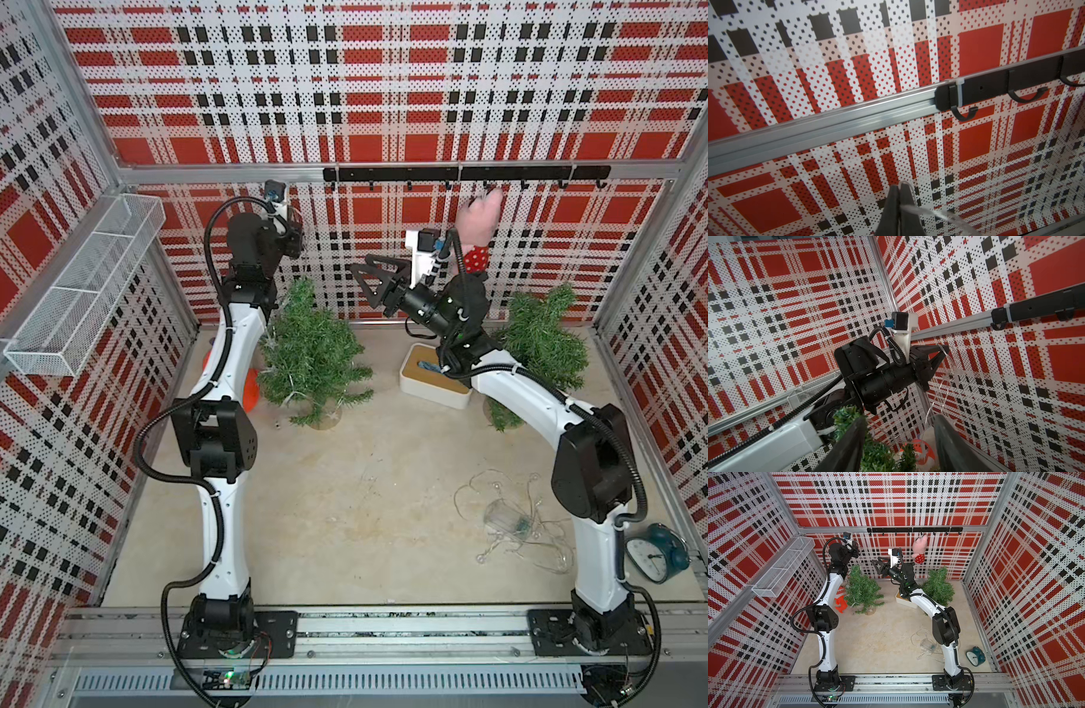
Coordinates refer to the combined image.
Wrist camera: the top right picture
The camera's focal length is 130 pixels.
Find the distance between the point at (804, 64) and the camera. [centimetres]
15.3
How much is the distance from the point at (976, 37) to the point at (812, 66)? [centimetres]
21.3
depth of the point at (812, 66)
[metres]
0.155
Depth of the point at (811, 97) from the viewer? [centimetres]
16.6
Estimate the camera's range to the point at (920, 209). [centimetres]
7.2
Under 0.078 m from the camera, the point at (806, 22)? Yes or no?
No
